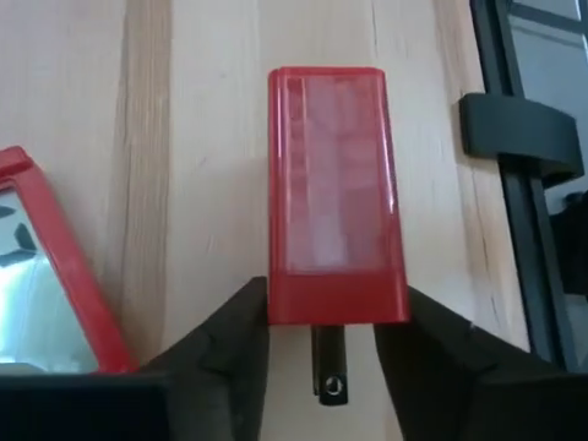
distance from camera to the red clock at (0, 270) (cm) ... 8.9
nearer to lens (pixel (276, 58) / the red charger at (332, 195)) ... red charger at (332, 195)
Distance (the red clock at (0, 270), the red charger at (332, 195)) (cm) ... 7.7
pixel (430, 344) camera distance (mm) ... 71
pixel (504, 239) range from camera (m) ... 0.153
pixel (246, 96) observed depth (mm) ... 132
